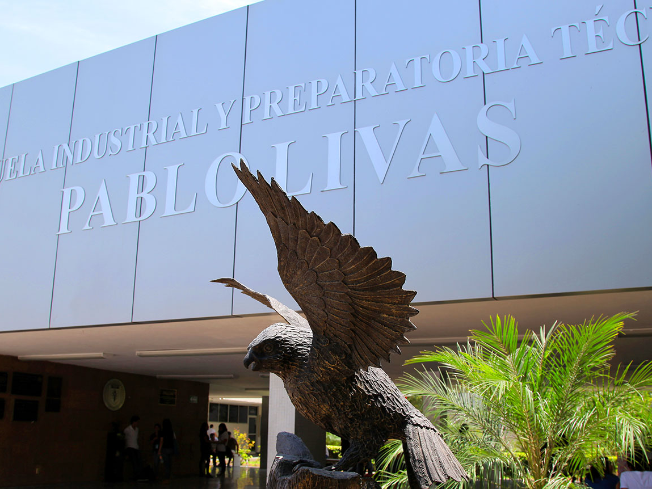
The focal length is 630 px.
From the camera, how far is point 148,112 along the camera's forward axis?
7.52 meters

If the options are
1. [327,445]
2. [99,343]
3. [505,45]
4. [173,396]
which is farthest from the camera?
[327,445]

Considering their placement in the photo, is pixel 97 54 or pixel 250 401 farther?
pixel 250 401

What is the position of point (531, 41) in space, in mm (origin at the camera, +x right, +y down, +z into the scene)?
(1860, -1833, 5695)

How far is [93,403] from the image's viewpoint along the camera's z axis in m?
12.3

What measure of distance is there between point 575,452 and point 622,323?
820mm

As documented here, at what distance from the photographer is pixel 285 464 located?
2432 mm

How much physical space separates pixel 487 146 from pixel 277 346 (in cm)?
378

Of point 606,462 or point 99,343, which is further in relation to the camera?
point 99,343

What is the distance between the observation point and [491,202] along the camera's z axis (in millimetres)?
5454

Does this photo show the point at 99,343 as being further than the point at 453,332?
Yes

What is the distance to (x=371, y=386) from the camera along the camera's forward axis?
2.40m

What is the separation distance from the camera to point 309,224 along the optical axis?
2.20 m

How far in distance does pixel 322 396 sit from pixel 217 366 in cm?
967

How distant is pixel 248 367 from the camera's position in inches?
95.6

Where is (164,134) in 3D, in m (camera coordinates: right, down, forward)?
(-1.89, -1.28, 7.31)

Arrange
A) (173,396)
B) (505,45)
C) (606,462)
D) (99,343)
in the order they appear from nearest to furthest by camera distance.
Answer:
(505,45) → (606,462) → (99,343) → (173,396)

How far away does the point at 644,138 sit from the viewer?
508 centimetres

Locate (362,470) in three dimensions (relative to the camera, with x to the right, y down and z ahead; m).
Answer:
(0.14, 0.88, 2.45)

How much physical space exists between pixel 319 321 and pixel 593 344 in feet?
7.34

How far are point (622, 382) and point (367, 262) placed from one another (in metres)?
2.55

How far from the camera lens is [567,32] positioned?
5.60 meters

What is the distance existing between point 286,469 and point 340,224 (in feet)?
12.2
